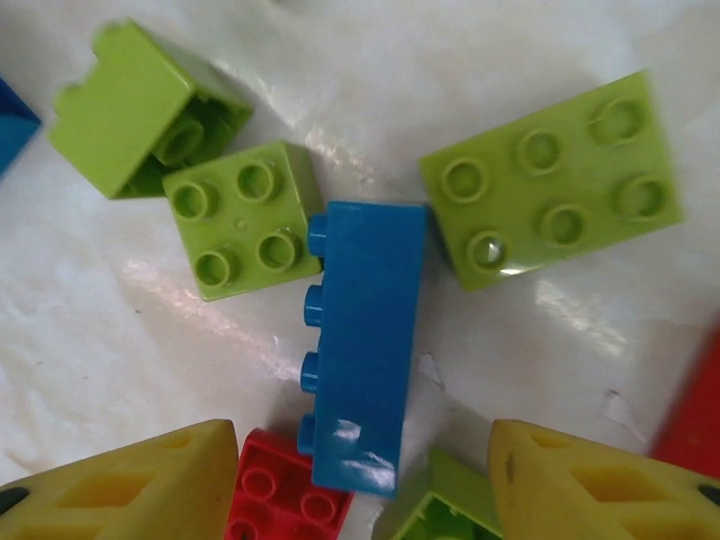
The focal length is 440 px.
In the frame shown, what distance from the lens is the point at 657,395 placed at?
116mm

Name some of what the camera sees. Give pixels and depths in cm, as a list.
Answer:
- blue brick [367,326]: 9.1 cm

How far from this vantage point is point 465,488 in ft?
0.372

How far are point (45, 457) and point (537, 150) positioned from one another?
0.582 feet

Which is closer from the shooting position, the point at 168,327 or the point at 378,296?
the point at 378,296

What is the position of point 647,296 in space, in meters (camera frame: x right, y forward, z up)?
(0.073, 0.112, -0.006)

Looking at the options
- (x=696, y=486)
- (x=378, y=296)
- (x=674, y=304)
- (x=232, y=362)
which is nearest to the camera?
(x=696, y=486)

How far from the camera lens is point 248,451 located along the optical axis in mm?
115

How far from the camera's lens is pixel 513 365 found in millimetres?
120

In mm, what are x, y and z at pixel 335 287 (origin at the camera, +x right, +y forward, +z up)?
(-5, 90, -3)

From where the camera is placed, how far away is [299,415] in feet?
0.434

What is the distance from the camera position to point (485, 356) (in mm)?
121

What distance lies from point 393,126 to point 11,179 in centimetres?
11.4

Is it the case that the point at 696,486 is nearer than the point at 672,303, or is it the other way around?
the point at 696,486

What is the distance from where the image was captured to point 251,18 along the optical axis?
11.2cm

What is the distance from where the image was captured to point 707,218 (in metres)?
0.106

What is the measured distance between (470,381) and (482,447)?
20 mm

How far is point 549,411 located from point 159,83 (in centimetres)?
12.3
